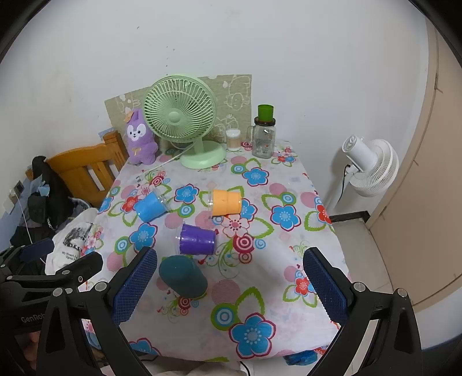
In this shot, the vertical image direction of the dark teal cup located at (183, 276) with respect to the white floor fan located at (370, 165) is down.
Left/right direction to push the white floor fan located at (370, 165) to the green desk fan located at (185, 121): left.
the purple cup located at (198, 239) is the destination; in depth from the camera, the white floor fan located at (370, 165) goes closer
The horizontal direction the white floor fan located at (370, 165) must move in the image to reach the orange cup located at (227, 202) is left.
